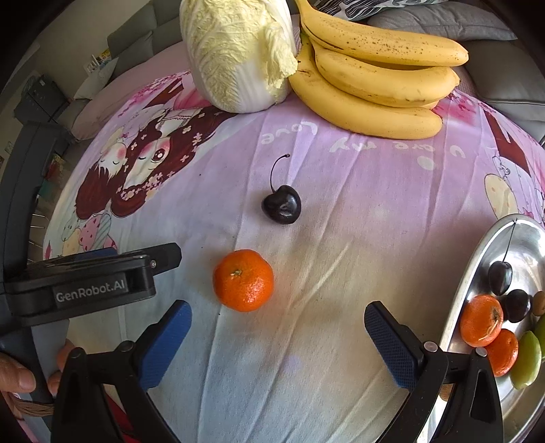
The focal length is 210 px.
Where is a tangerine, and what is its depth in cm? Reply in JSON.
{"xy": [243, 279], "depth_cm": 12.1}
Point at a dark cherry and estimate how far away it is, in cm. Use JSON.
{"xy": [282, 205], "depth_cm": 14.4}
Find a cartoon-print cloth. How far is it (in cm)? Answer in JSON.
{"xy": [394, 219], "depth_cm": 13.8}
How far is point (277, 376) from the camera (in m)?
0.119
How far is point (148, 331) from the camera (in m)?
0.074
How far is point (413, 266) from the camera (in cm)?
12.4
